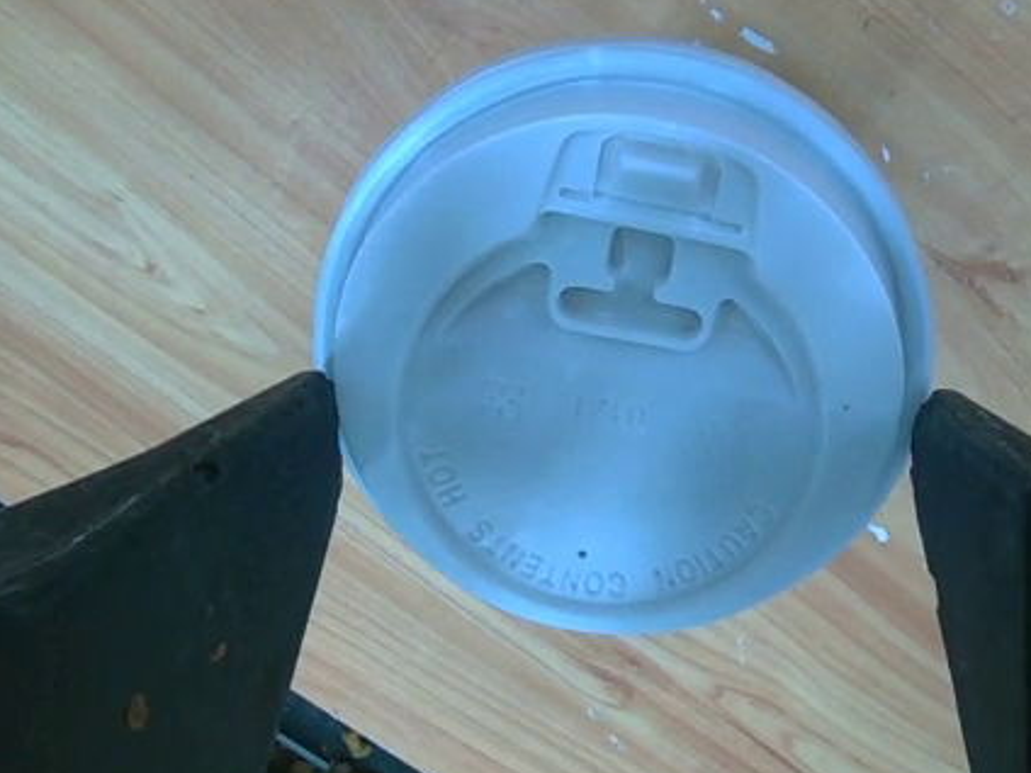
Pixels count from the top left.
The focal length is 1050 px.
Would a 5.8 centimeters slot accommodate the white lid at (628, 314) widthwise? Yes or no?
no
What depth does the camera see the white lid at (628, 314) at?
It's 5.4 inches away.
